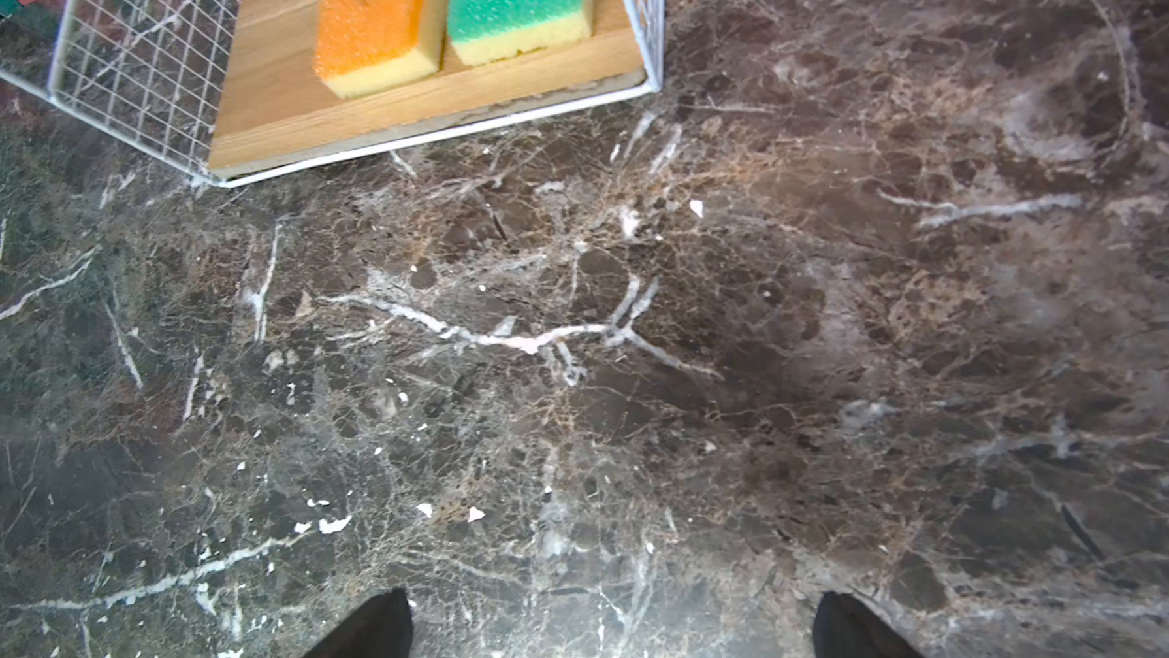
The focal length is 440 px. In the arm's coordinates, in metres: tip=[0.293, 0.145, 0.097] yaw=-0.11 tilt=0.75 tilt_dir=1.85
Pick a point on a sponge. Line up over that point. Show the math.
Sponge: pixel (520, 7)
Where the gripper would land: (677, 552)
Gap right in the image ≈ -0.056 m
Gap up in the image ≈ 0.220 m
Image right, in the arm's axes = (cos(yaw), sin(yaw)) = (cos(-0.11), sin(-0.11)) = (0.994, -0.110)
Image up, in the arm's axes = (-sin(yaw), cos(yaw)) = (0.110, 0.994)
Move = gap right * image right + gap up * image up = -0.056 * (0.994, -0.110) + 0.220 * (0.110, 0.994) = (-0.031, 0.225) m
Goal = tip + move = (0.293, 0.145) + (-0.031, 0.225) = (0.262, 0.370) m
Length of the move = sqrt((-0.031)^2 + 0.225^2) = 0.227 m
Already lined up (within 0.02 m)? 0.227 >= 0.02, so no
